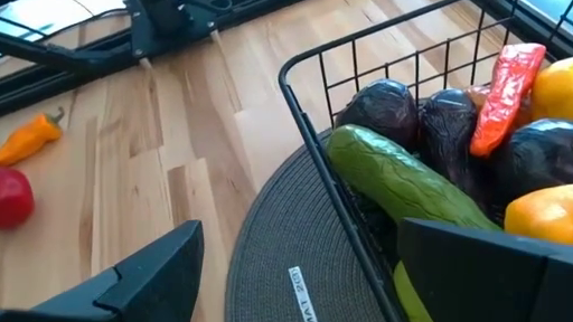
How far does the spot at (356,18) sit from the cucumber at pixel (402,182)? Answer in millimetres.
345
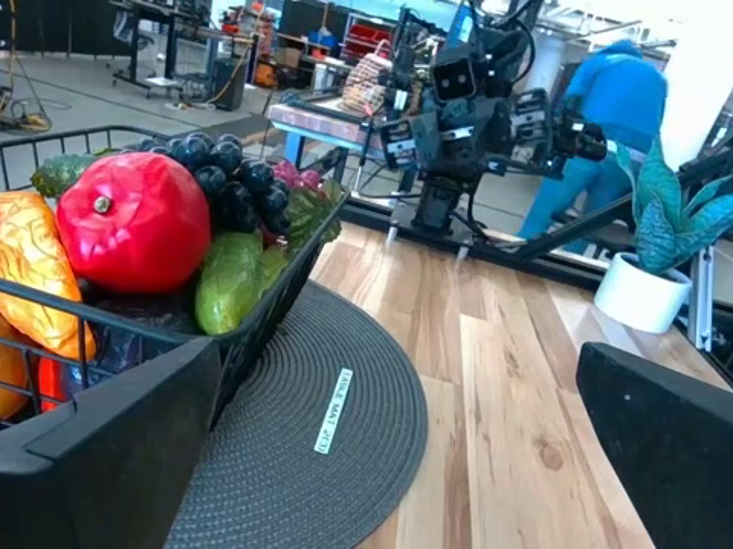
How far does the spot at (646,420) sit from the spot at (500,52)? Answer in millimetres.
607
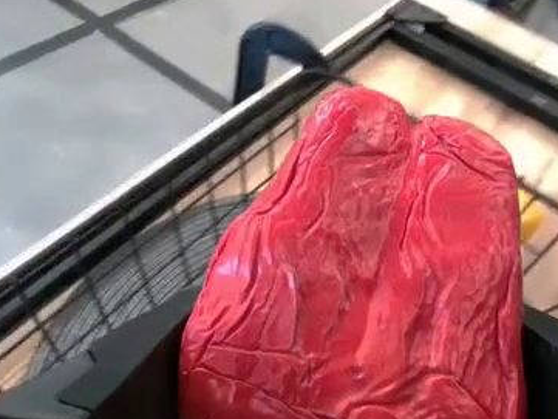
How far does the spot at (495,361) sit from the red bell pepper at pixel (364,314)? Answer in millimetres.
22
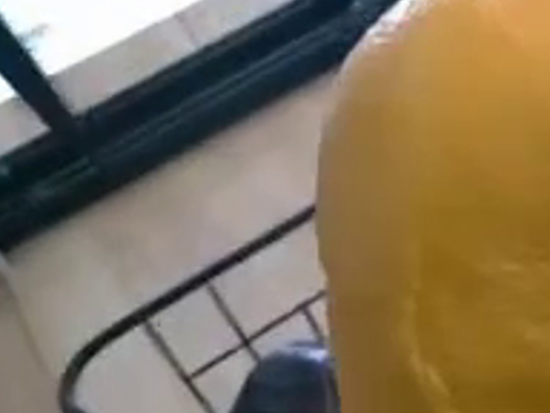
How far does the spot at (95,150) sit from the spot at (253,153)? Answer in millimetres.
108
